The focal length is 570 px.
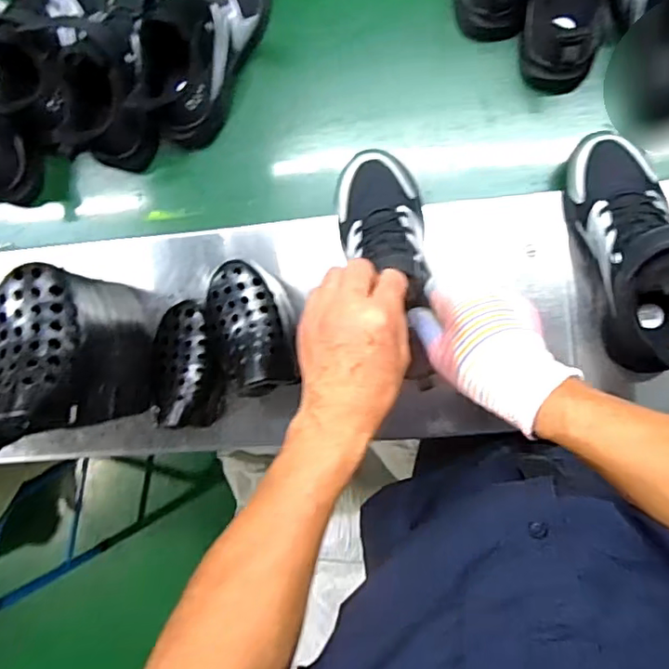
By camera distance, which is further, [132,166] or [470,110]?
[132,166]

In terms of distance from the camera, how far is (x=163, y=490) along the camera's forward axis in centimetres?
149.6

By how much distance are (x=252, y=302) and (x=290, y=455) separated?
0.542 feet

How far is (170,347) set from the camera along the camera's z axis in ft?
1.912

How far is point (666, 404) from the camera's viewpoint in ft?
1.903

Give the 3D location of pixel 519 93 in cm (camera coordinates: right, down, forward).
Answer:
(19.4, -25.3, 56.0)

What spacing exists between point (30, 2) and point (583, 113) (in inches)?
22.67

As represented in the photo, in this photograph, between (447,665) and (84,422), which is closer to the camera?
(447,665)

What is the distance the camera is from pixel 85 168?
671 mm

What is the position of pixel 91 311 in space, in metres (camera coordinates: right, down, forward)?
(-0.213, -0.023, 0.513)

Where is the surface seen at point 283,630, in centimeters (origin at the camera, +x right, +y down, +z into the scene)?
(-3.0, 18.0, 36.9)

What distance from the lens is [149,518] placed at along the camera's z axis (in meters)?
1.470

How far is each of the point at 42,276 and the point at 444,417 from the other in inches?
18.14

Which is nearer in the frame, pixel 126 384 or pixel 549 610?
pixel 549 610

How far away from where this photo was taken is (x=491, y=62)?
22.01 inches

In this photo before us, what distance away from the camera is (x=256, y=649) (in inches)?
13.96

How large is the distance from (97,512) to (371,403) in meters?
1.346

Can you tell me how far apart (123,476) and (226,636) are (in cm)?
128.8

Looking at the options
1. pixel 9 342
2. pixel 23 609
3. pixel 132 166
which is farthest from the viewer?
pixel 23 609

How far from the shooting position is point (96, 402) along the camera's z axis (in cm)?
51.0

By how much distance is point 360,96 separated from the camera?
59.9 centimetres

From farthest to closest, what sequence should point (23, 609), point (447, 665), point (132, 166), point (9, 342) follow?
1. point (23, 609)
2. point (132, 166)
3. point (9, 342)
4. point (447, 665)

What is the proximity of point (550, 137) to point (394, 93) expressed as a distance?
0.561 ft
